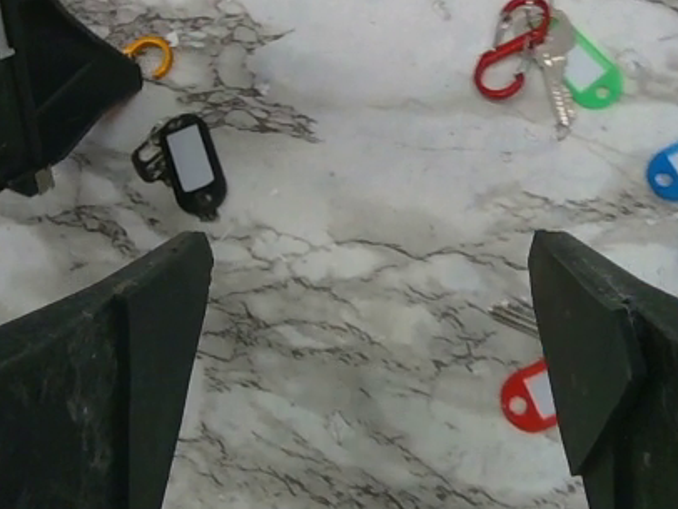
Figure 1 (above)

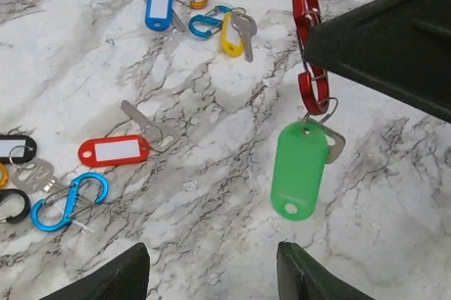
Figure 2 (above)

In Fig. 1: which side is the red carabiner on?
right
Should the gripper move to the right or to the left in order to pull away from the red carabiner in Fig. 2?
left
